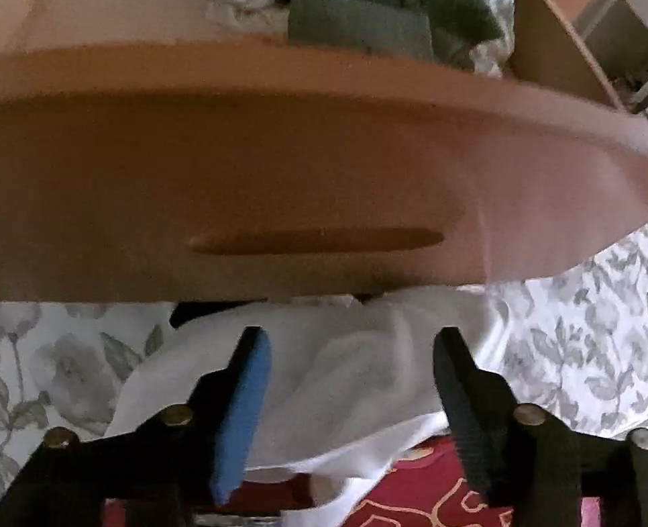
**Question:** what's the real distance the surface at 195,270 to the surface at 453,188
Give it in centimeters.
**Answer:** 10.5cm

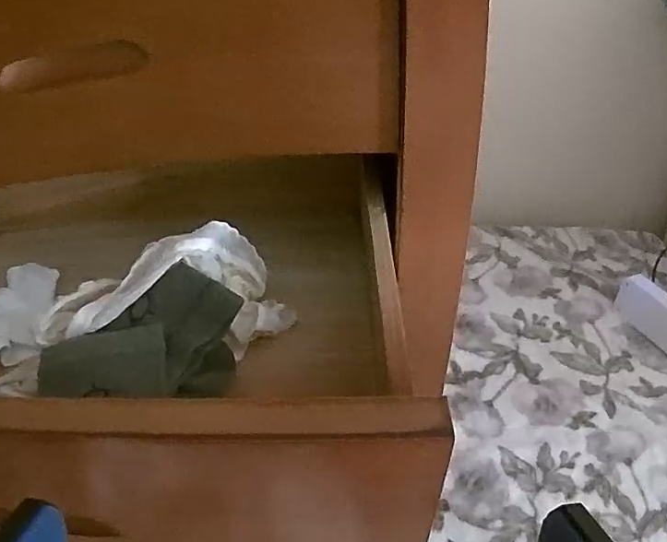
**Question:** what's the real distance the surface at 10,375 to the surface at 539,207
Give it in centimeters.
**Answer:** 69.5cm

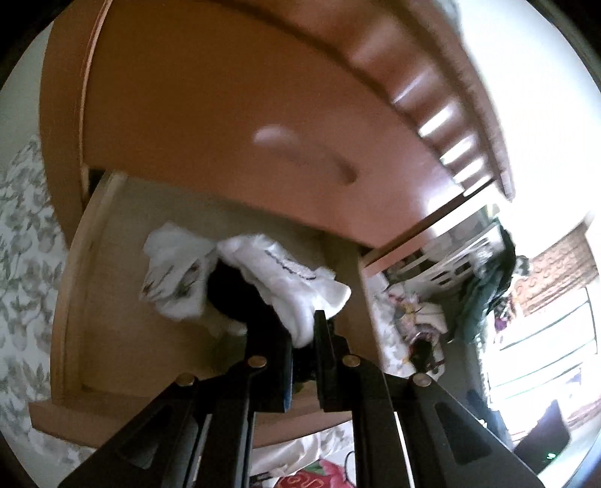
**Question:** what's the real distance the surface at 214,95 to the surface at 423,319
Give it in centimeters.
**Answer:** 91.8cm

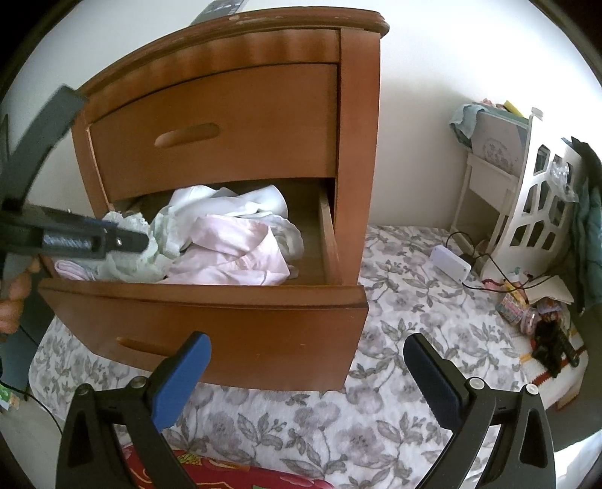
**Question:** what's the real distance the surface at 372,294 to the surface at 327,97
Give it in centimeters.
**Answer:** 39.2cm

